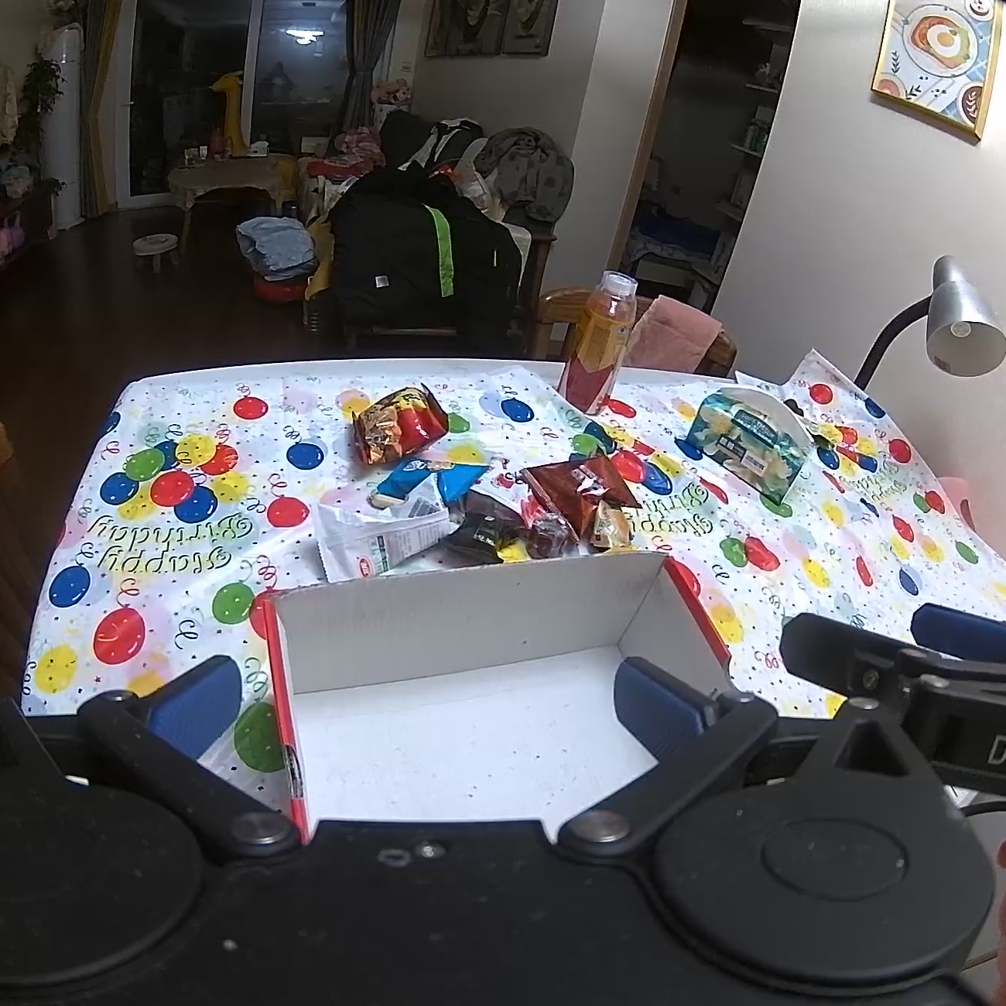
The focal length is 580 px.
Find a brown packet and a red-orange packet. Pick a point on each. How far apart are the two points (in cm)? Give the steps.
Brown packet: at (579, 482), depth ≈ 53.7 cm
Red-orange packet: at (399, 424), depth ≈ 56.5 cm
Offset in the image plane ≈ 18.3 cm
Depth offset = 56.5 − 53.7 = 2.8 cm
Total distance = √(offset in the image plane² + depth offset²) = √(18.3² + 2.8²) = 18.5 cm
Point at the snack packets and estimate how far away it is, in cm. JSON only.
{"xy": [487, 530], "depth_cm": 49.6}
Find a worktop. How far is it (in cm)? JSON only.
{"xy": [870, 558], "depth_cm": 59.9}
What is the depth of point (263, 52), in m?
3.281
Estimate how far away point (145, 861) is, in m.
0.049
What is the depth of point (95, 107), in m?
2.988
